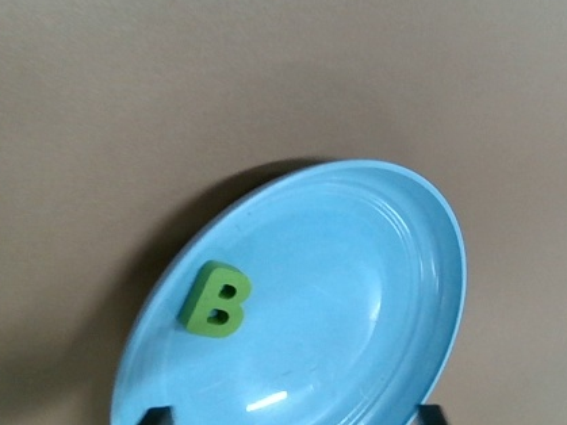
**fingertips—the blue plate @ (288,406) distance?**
Roughly 11.8 centimetres.

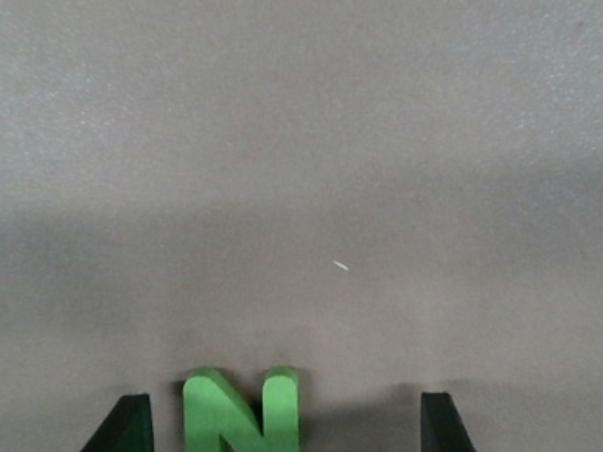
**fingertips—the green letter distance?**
Roughly 1.8 centimetres.

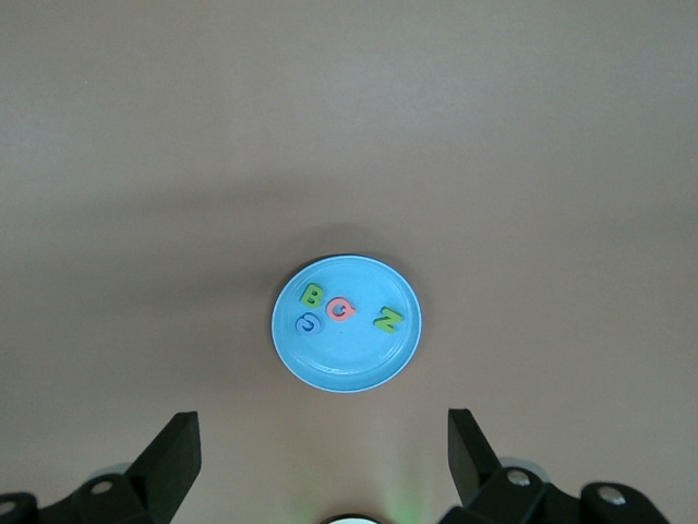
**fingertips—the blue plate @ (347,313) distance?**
Roughly 40.2 centimetres.

